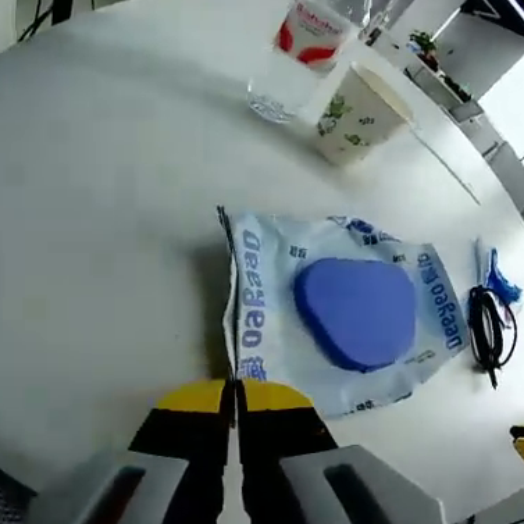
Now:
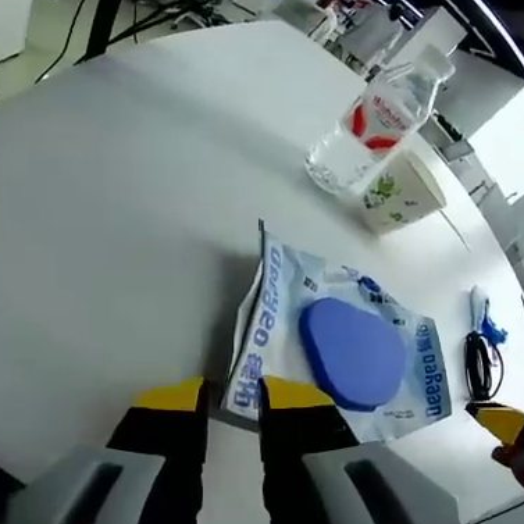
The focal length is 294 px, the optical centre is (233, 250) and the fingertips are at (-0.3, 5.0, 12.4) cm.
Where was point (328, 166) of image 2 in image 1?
[270, 94]
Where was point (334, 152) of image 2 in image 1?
[271, 77]
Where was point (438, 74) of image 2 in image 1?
out of view
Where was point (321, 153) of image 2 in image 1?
[258, 80]
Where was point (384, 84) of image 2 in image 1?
out of view
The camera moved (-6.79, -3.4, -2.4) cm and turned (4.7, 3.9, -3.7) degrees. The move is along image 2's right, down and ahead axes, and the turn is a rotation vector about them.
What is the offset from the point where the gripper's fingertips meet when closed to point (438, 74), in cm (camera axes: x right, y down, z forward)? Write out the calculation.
Same point in image 1: out of view, so can't triangulate
Depth ≈ 16.2 cm
Right of the camera ≈ 16.7 cm
Down from the camera ≈ -14.3 cm
Offset = (right, down, depth) − fingertips = (16.7, -14.3, 16.2) − (-0.3, 5.0, 12.4) = (17.0, -19.3, 3.8) cm
Would the fingertips close on that exact spot? no
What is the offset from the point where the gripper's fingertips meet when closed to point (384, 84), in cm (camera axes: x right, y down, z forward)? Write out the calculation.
Same point in image 1: out of view, so can't triangulate
Depth ≈ 18.5 cm
Right of the camera ≈ 12.1 cm
Down from the camera ≈ -13.3 cm
Offset = (right, down, depth) − fingertips = (12.1, -13.3, 18.5) − (-0.3, 5.0, 12.4) = (12.4, -18.3, 6.1) cm
Would the fingertips close on that exact spot? no
